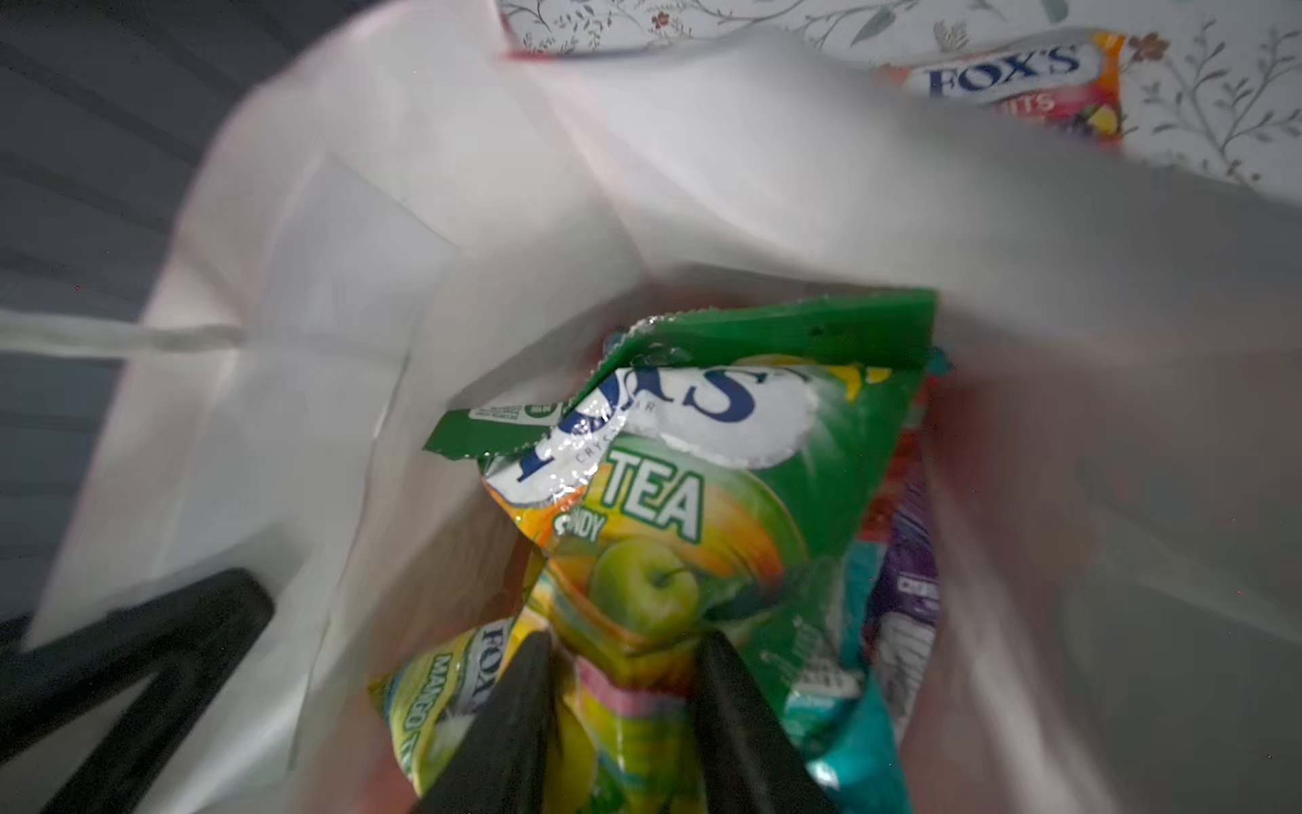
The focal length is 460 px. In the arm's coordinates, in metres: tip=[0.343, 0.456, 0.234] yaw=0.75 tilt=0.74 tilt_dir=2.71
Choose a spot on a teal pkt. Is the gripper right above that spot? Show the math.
Teal pkt: at (858, 739)
Going straight down, the gripper lands at: (633, 659)
Gap right in the picture ≈ 0.043 m
Gap up in the picture ≈ -0.011 m
Picture right, in the arm's axes = (cos(yaw), sin(yaw)) = (cos(0.75), sin(0.75)) = (0.732, 0.682)
Picture up, in the arm's axes = (-sin(yaw), cos(yaw)) = (-0.682, 0.732)
Move = gap right × picture right + gap up × picture up = 0.043 × (0.732, 0.682) + (-0.011) × (-0.682, 0.732) = (0.039, 0.021) m
Goal = tip + move = (0.343, 0.456) + (0.039, 0.021) = (0.382, 0.477) m
Distance to move = √(0.039² + 0.021²) = 0.044 m
Lined up (within 0.02 m)? 0.044 ≥ 0.02, so no
